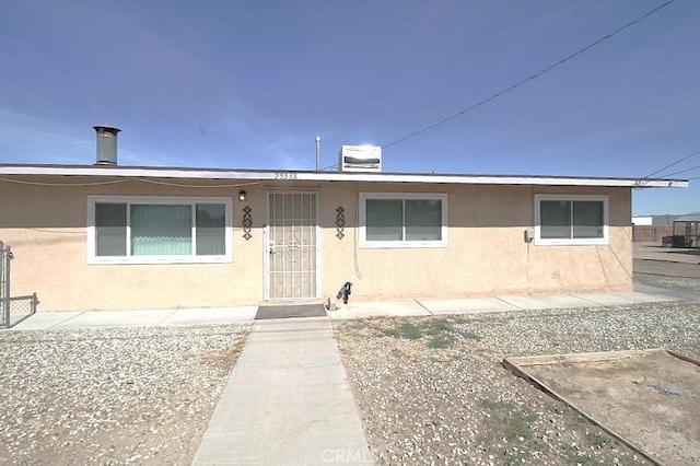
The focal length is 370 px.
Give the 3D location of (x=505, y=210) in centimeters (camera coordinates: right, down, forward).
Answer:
(348, -50, 823)

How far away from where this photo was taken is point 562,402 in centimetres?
332

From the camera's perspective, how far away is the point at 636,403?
3.39m

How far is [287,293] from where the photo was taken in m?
7.50

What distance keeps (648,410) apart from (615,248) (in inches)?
262

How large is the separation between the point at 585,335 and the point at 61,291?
29.4 ft

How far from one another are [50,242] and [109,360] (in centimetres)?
371

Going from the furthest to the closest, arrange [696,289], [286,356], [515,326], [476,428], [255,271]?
[696,289], [255,271], [515,326], [286,356], [476,428]

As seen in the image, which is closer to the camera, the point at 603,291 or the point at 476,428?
the point at 476,428

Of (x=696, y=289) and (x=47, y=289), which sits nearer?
(x=47, y=289)

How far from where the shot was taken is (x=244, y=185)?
7273 millimetres

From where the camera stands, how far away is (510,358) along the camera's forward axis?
442 centimetres

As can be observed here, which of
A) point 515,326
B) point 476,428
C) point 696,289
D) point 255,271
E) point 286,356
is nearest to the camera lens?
point 476,428

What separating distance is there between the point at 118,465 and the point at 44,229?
6.10 metres

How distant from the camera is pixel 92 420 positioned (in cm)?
308

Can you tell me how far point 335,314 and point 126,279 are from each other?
4.04m

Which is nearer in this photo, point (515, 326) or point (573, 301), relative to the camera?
point (515, 326)

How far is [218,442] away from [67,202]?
623cm

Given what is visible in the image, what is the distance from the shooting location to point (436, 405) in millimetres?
3316

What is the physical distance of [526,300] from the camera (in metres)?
7.83

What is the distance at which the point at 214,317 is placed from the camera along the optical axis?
6.46m

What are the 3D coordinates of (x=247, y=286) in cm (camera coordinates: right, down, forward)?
(-203, 106, 732)

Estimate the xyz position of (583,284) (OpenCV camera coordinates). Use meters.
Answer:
(5.42, 1.21, 8.55)
